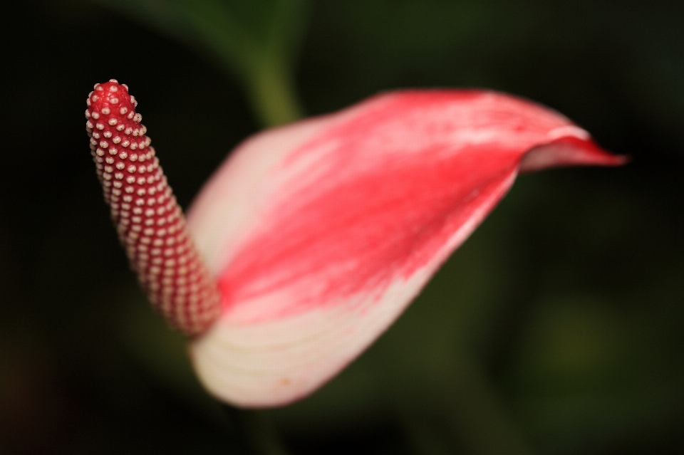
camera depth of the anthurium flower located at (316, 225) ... 0.19 m
